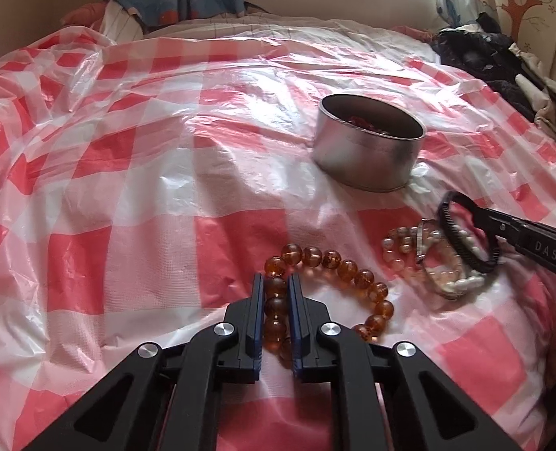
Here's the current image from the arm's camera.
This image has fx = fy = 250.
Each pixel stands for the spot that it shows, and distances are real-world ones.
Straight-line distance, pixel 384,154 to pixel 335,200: 5.1 centimeters.
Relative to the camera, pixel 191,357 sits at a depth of 6.2 centimeters.
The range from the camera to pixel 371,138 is 15.8 centimeters.
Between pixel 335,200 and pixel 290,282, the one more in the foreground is pixel 290,282.
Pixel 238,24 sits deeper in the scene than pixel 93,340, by 48.6 centimeters.
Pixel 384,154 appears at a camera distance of 16.3 centimeters.
